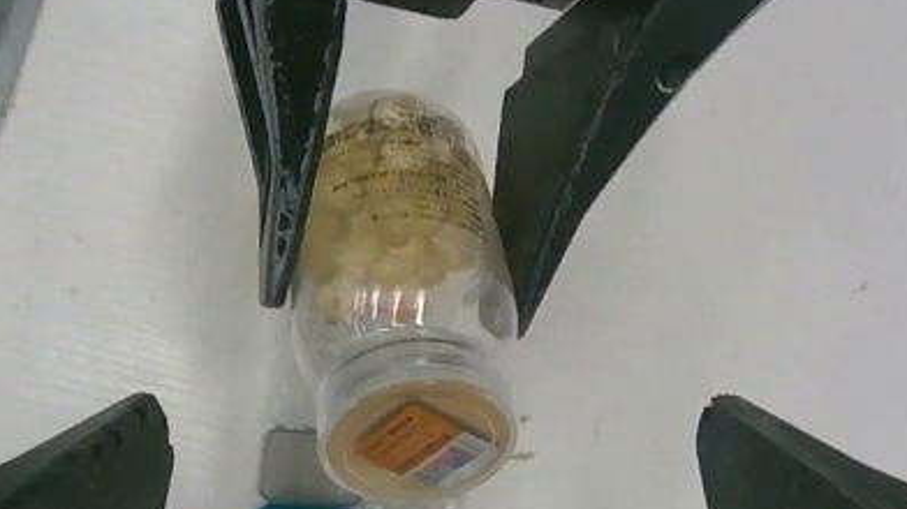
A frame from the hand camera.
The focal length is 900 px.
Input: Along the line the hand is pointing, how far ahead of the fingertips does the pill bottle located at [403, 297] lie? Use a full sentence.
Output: In the pointing direction, the distance still to close between the jaws and the pill bottle located at [403, 297] is 3.4 cm.
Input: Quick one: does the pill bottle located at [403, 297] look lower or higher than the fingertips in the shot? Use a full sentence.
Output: In the shot, the pill bottle located at [403, 297] appears higher than the fingertips.
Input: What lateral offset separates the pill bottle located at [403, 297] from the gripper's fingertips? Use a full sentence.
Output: The TCP must translate sideways to align with the pill bottle located at [403, 297], by 0.7 cm left.
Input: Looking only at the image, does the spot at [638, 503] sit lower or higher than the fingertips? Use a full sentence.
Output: The spot at [638, 503] is lower in the image.
